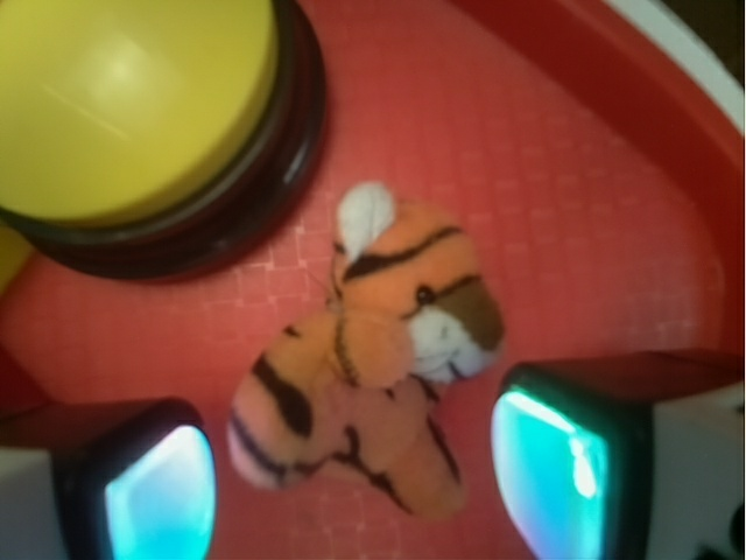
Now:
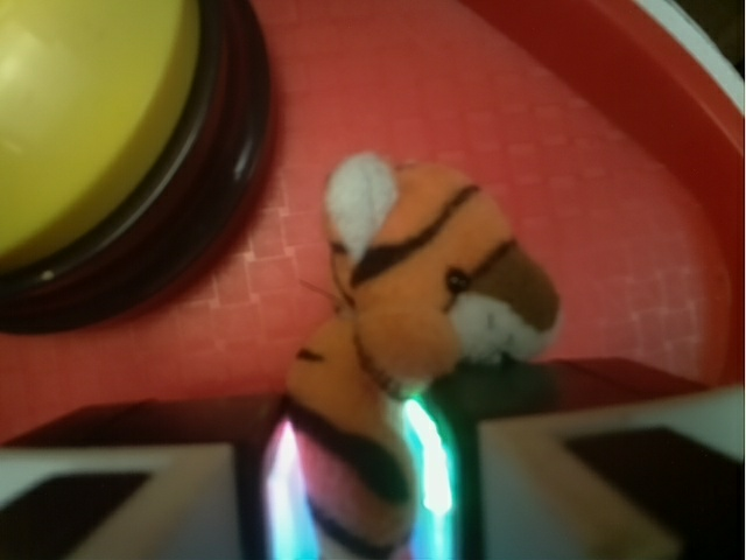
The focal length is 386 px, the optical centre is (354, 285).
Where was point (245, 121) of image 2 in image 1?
[306, 120]
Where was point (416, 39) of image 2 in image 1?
[446, 57]
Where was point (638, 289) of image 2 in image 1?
[633, 275]
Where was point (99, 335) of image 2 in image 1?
[176, 288]
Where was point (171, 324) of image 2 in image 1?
[235, 282]
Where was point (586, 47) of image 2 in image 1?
[591, 65]
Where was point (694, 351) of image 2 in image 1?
[686, 334]
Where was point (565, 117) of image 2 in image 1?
[573, 125]
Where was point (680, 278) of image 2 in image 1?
[674, 268]
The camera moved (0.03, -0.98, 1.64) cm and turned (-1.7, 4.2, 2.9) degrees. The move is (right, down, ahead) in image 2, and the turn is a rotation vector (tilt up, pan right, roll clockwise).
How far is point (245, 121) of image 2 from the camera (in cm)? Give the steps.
Same point in image 1: (306, 120)
Lens distortion: small
Without the rotation = (306, 120) rotated by (1.7, -4.2, -2.9) degrees = (267, 107)
Shift in x = 267 - 245 = 22 px
Pixels from centre = 267 - 354 = -87 px
Depth = (focal length · move right - pixels from centre · move ahead) / shift = (386 · 0.03 - (-87) · 1.64) / 22 = (11.58 - (-142.68)) / 22 = 154.26 / 22 = 7.0 cm
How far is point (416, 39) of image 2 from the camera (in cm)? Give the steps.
Same point in image 1: (446, 57)
Lens distortion: too large to triangulate
Depth ≈ 8.2 cm
